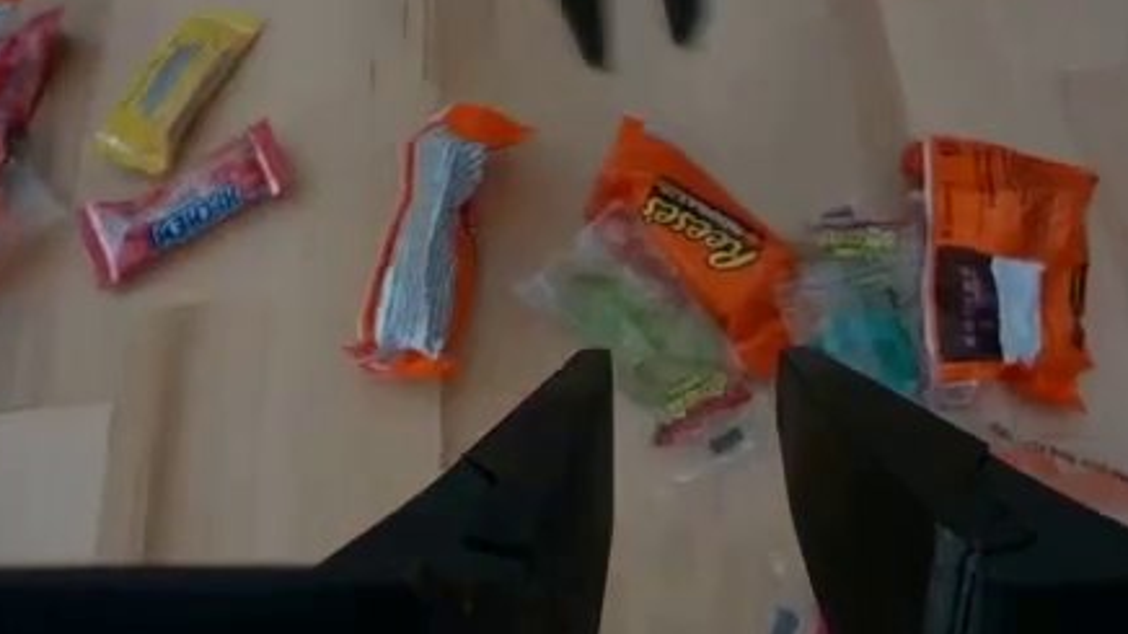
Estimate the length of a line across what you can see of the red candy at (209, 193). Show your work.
True span ~ 6.2 cm
Edges: (90, 250), (286, 158)
Span in the image = sqrt((286 - 90)**2 + (250 - 158)**2) = 217 px
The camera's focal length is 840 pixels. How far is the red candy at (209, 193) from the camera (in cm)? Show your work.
Depth = focal length * true span / span in the image = 840 * 6.2 / 217 = 24.0 cm
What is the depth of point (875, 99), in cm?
24.7
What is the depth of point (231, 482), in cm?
22.1
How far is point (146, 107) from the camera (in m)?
0.251
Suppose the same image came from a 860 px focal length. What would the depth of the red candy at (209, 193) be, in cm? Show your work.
Depth = focal length * true span / span in the image = 860 * 6.2 / 217 = 24.6 cm
